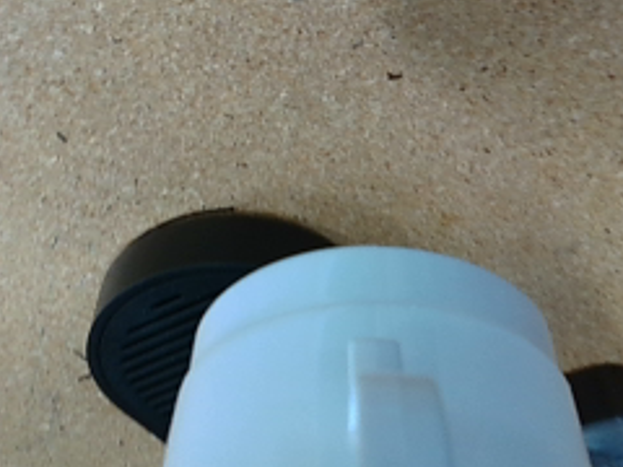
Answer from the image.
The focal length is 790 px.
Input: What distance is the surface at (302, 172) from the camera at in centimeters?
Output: The surface at (302, 172) sits about 29.7 cm away.
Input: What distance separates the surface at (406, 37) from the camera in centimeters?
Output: Roughly 26.0 cm from the viewpoint.
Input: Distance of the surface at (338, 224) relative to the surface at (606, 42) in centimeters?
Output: Best guess: 11.6 cm.
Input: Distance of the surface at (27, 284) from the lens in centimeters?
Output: Roughly 33.6 cm.
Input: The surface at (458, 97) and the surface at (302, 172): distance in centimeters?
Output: It's about 6.3 cm.
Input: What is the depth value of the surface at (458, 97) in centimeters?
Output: It's about 27.6 cm away.
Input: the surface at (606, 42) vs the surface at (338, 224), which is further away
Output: My answer is the surface at (338, 224).
